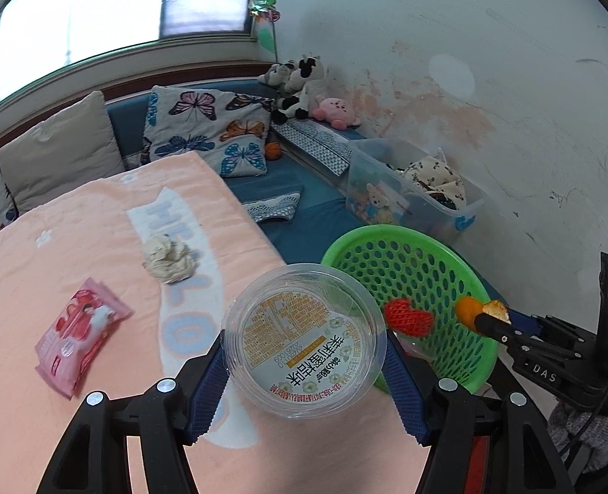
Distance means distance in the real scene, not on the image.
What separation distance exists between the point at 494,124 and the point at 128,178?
3.307ft

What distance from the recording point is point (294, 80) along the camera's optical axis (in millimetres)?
1095

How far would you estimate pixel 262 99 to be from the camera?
1.137 m

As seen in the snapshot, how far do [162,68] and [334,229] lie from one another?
5.304 feet

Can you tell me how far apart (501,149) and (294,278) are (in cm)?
88.1

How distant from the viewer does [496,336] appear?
0.168 m

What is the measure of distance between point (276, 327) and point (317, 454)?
0.147 m

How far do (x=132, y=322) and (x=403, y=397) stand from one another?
10.42 inches

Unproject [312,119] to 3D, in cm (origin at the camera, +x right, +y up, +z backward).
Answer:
(3.9, 59.8, -112.7)

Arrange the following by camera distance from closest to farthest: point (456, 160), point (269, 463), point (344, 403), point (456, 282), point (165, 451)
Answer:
point (165, 451), point (344, 403), point (269, 463), point (456, 282), point (456, 160)

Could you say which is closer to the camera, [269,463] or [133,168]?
[269,463]

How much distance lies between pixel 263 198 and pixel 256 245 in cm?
64.0

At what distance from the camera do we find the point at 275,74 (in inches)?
44.68

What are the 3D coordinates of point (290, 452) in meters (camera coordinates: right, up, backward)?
(-0.011, -0.165, -0.165)

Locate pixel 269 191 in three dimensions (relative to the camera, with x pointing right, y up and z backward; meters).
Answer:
(-0.131, 0.213, -0.982)

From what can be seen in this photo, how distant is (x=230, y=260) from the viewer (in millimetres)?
308

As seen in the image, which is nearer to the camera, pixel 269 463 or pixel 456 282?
pixel 269 463

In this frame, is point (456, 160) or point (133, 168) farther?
point (133, 168)

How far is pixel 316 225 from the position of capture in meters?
0.856

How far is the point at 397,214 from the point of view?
0.755m

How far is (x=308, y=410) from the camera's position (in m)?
0.091

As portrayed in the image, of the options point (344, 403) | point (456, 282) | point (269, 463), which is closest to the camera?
point (344, 403)

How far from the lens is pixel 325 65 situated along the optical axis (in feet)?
3.678
